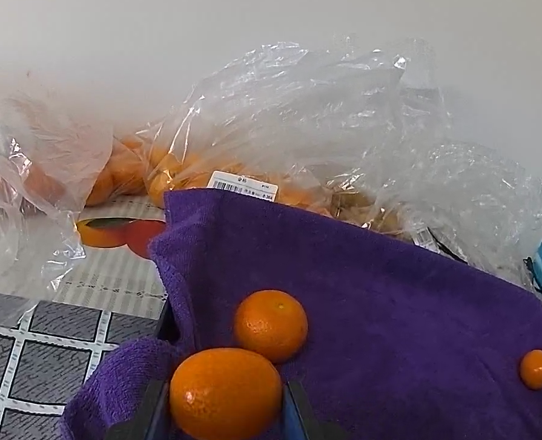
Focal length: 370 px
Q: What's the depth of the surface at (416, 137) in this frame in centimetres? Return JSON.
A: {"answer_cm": 37}
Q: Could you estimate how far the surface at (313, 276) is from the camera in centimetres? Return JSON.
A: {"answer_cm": 27}
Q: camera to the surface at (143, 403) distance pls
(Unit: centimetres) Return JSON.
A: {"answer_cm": 9}
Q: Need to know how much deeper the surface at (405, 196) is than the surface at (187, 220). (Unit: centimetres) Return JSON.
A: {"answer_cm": 11}
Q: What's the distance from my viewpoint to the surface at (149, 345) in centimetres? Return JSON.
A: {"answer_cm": 14}
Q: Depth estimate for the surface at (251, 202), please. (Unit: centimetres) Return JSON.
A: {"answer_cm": 27}
